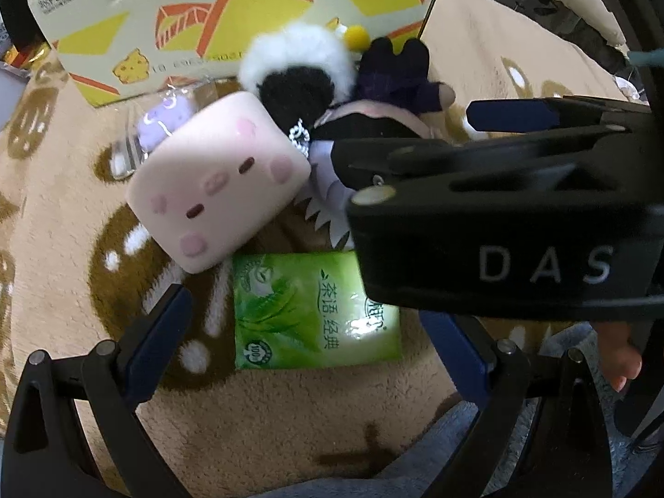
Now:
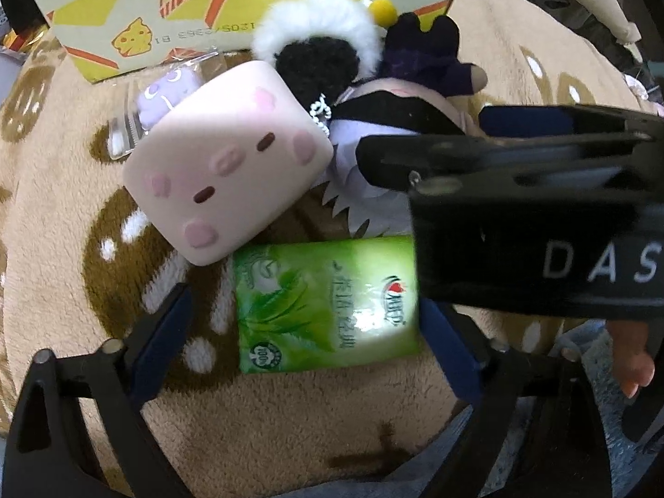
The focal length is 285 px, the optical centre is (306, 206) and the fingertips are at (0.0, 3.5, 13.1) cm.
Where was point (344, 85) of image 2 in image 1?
[322, 109]
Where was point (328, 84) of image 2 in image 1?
[305, 109]
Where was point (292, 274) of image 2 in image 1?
[283, 280]
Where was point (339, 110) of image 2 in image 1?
[318, 132]
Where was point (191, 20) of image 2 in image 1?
[184, 51]
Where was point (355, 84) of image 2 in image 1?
[332, 107]
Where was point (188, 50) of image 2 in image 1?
[182, 78]
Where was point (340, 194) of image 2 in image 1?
[321, 209]
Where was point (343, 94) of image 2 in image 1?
[321, 117]
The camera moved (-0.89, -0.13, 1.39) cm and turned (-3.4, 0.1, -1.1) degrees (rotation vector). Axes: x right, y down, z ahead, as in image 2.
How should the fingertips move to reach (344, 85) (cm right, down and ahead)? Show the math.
In image 1: (322, 109)
Lens distortion: too large to triangulate
Estimated depth ≈ 11.7 cm
Right of the camera ≈ 1.7 cm
Down from the camera ≈ -5.3 cm
From the fingertips = (right, down, depth) − fingertips = (1.7, -5.3, 11.7) − (0.0, 3.5, 13.1) = (1.7, -8.8, -1.4) cm
Between the fingers? no
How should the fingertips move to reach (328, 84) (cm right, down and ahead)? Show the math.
In image 1: (305, 109)
Lens distortion: small
Corrected for the turn = (305, 109) rotated by (3.4, -0.1, 1.1) degrees = (307, 90)
Parallax in x = 307 − 328 = -21 px
Pixels from centre = 307 − 306 = 1 px
Depth = (focal length × move right − pixels from centre × move ahead) ÷ parallax = (285 × (-0.89) − 1 × 1.39) ÷ (-21) = (-253.65 − 1.39) ÷ (-21) = -255.04 ÷ (-21) = 12.1 cm
Right of the camera ≈ 1.0 cm
Down from the camera ≈ -5.6 cm
From the fingertips = (right, down, depth) − fingertips = (1.0, -5.6, 12.1) − (0.0, 3.5, 13.1) = (1.0, -9.1, -1.0) cm
Between the fingers? no
